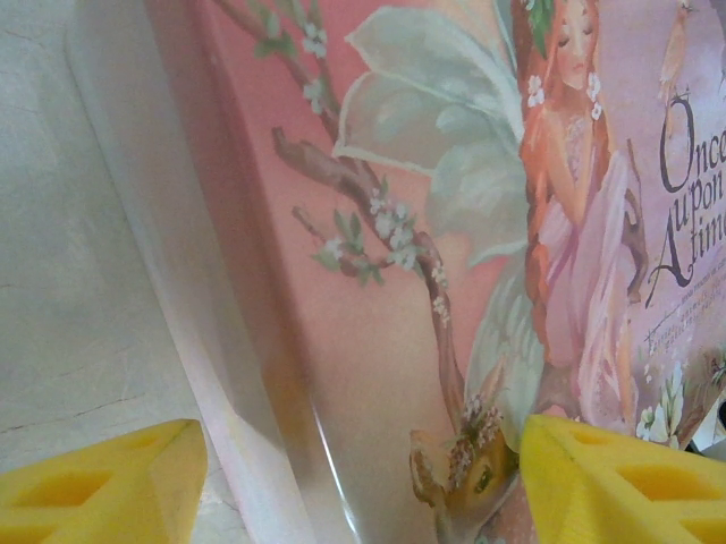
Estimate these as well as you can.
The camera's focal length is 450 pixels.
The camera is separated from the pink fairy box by 7.9 centimetres.
